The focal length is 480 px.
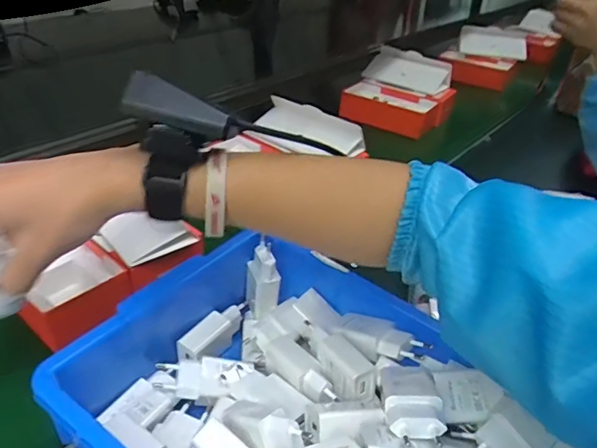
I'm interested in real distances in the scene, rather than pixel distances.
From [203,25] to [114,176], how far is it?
157.5 cm

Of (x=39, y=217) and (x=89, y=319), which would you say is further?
(x=89, y=319)

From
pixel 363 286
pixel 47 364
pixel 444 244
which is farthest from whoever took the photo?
pixel 363 286

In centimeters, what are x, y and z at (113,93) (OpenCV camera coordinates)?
(-73.0, -51.4, 190.5)

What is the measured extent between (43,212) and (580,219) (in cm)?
31.4

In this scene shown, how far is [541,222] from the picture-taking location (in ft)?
0.811

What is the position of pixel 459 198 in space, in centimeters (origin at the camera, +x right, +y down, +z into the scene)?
(9.8, -1.6, 29.4)

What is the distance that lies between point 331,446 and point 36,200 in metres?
0.238

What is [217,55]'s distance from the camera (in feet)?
5.705

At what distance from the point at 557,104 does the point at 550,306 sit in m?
1.041

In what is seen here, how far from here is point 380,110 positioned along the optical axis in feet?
3.190

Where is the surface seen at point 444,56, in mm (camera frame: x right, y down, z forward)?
(398, -458, 1321)

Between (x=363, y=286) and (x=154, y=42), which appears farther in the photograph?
(x=154, y=42)

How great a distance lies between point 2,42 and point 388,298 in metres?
1.188

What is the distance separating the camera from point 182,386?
397 mm

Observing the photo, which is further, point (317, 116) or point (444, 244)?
point (317, 116)

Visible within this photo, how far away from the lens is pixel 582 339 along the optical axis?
216 mm

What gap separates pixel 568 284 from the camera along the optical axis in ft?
0.714

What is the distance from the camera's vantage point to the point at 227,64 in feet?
5.703

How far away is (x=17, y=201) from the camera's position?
1.015 feet

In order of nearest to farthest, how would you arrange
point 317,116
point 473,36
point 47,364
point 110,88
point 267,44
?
point 47,364 < point 317,116 < point 473,36 < point 267,44 < point 110,88

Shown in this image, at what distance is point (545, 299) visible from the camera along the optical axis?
0.733 feet

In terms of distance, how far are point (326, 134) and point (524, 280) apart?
533 millimetres
